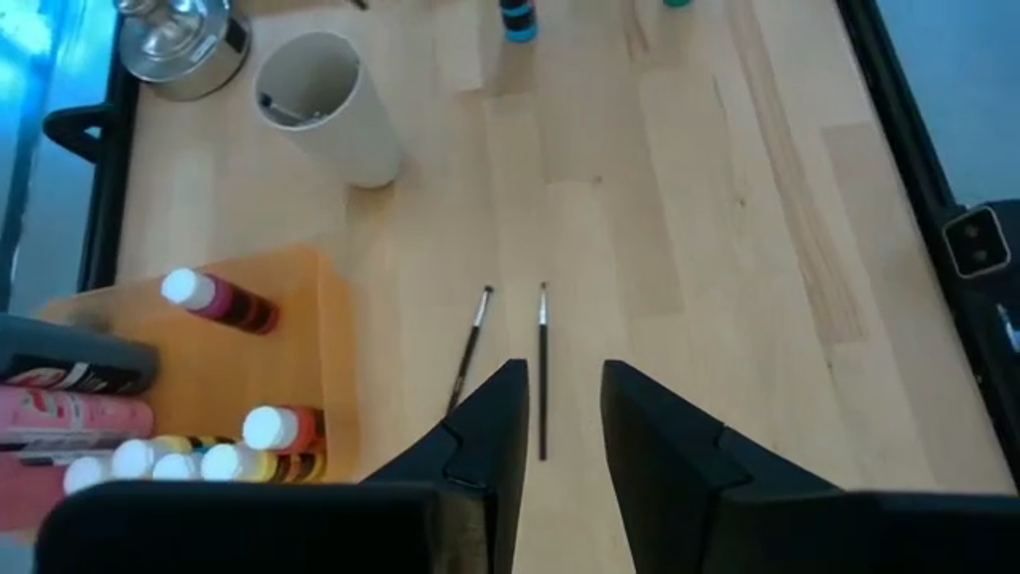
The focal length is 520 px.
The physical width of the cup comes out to 0.072 metres.
